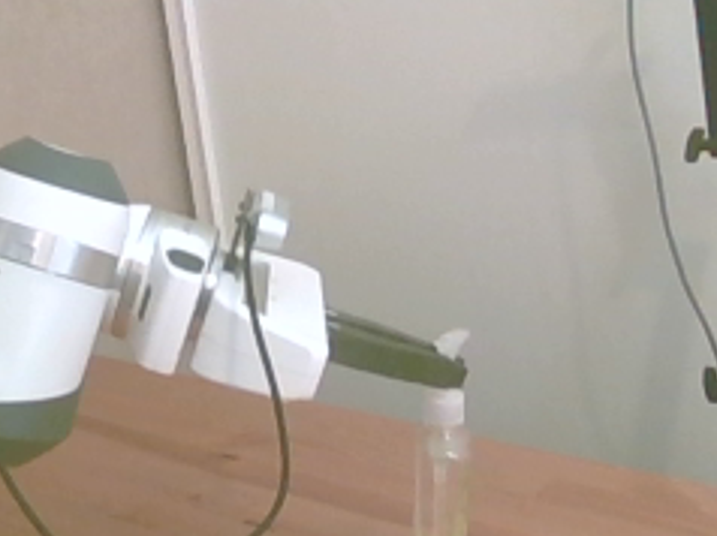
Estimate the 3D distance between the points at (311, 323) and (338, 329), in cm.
4.1
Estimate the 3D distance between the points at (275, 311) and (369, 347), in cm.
7.7
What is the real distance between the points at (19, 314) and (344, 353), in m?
0.221
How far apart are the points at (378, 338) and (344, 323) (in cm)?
2.4
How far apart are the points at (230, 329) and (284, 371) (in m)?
0.039
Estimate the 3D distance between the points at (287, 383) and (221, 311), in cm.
5.5
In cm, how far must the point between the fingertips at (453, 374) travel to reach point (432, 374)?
1.8
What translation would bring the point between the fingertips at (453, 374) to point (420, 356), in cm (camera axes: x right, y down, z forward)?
-2.3, -1.3, -1.5
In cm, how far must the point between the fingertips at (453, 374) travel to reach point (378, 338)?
6.0
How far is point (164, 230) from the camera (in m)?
0.732
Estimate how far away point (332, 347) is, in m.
0.745
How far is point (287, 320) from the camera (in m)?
0.698
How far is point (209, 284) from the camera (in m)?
0.690
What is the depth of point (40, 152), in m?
0.645
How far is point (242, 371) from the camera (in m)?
0.672
